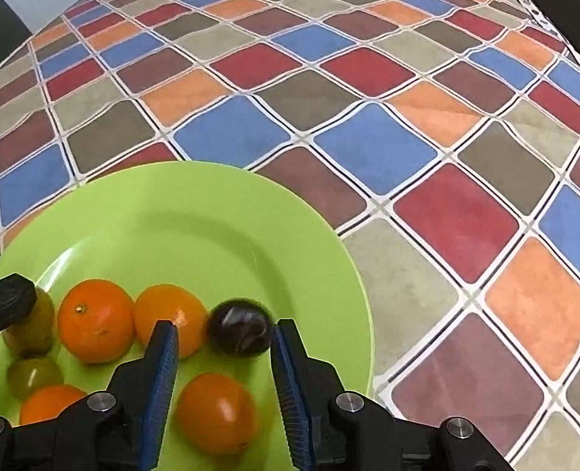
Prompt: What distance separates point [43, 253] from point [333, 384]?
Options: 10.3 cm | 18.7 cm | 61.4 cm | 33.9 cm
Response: 18.7 cm

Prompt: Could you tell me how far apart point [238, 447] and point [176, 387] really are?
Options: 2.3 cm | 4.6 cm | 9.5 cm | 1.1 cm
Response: 4.6 cm

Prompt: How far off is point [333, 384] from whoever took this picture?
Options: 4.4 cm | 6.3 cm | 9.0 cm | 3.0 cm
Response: 9.0 cm

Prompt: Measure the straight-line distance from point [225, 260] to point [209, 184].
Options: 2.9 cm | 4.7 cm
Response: 4.7 cm

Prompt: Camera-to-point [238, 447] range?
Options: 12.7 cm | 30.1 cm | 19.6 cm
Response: 12.7 cm

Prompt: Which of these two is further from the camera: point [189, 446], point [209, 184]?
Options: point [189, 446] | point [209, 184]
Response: point [209, 184]

